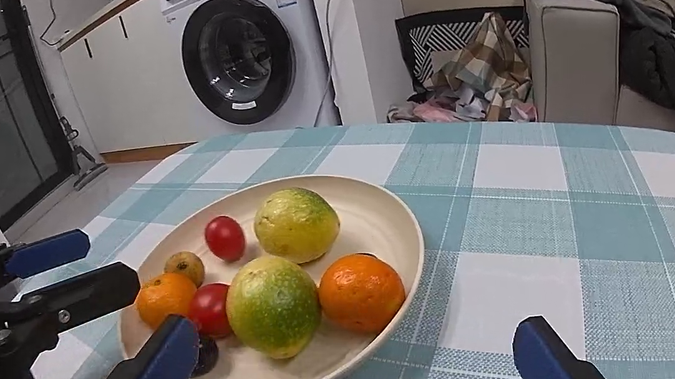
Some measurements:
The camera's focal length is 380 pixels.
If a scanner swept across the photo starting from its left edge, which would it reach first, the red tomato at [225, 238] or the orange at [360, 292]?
The red tomato.
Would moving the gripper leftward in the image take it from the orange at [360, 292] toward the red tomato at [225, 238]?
Yes.
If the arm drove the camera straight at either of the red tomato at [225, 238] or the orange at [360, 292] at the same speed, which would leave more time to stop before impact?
The red tomato.
